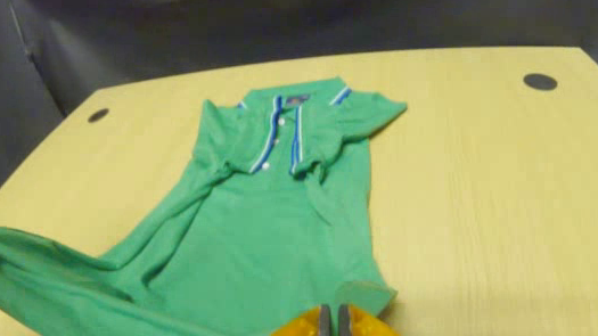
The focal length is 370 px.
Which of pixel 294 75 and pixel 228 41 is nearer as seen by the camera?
pixel 294 75

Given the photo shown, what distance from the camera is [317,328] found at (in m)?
0.12

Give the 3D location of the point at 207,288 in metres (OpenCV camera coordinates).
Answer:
(-0.088, 0.129, 0.319)

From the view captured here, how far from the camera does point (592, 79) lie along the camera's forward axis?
1.416 feet

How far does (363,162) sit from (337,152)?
3.3 cm

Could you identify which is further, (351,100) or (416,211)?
(351,100)

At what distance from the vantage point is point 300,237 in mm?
345

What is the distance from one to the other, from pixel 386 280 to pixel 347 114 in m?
0.26

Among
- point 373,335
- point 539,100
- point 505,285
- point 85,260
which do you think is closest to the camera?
point 373,335

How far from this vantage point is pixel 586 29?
46.9 cm

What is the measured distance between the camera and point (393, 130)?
44.5cm

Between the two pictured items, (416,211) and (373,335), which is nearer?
(373,335)

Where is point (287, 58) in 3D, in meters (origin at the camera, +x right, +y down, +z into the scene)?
(-0.027, -0.258, 0.730)

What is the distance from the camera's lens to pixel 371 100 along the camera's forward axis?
19.27 inches

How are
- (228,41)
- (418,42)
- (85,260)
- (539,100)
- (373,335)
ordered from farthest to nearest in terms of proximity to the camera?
(228,41), (418,42), (539,100), (85,260), (373,335)

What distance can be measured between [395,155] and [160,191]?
299mm

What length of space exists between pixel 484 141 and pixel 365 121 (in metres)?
0.15

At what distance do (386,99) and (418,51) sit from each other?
193 mm

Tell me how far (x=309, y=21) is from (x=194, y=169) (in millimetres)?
408

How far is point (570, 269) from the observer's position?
0.24 metres

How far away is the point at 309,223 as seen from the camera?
355 mm

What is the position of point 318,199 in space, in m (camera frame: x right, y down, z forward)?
(0.019, 0.036, 0.363)

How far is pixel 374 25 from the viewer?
0.62m
